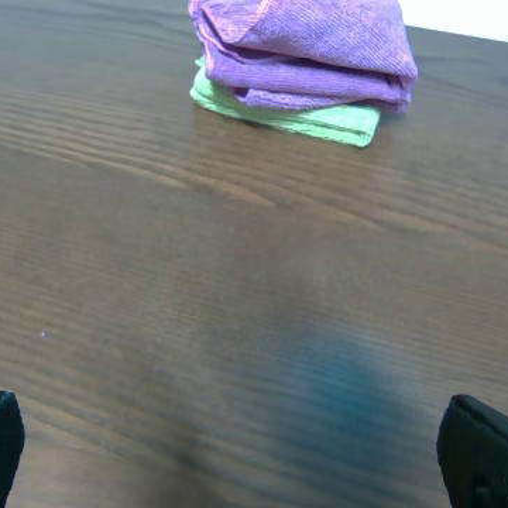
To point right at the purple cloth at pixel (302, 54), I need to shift 5.1 cm right and 5.8 cm up.
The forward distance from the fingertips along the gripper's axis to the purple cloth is 26.4 cm.
